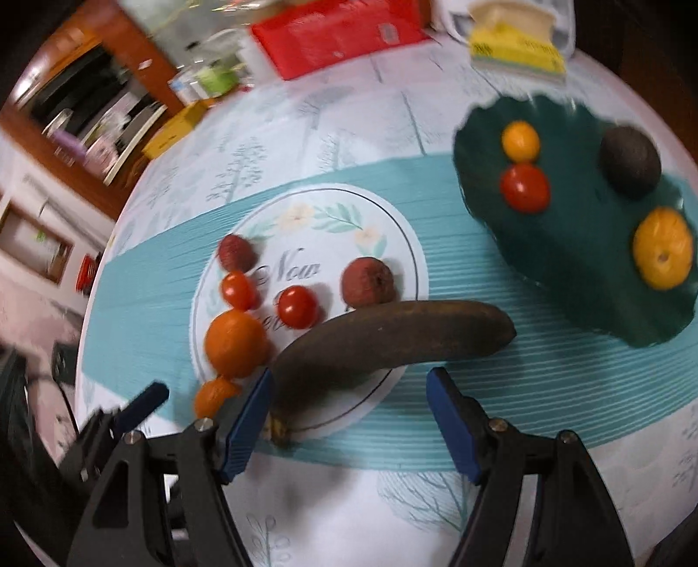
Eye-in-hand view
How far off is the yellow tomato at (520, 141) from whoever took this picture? Approx. 13.9 cm
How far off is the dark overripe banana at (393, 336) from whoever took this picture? Approx. 12.1 cm
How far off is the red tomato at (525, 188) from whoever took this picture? Approx. 12.8 cm
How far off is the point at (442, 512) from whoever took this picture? Approx. 10.7 cm
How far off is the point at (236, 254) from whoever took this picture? Approx. 19.2 cm
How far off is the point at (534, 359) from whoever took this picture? Approx. 12.2 cm
